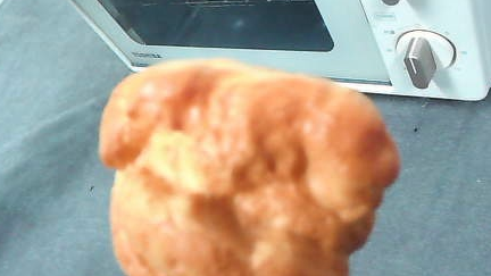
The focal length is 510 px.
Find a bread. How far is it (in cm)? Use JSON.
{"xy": [244, 192], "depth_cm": 7.8}
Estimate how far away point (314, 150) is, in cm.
7.8
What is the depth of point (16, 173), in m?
0.61
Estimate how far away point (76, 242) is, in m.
0.50
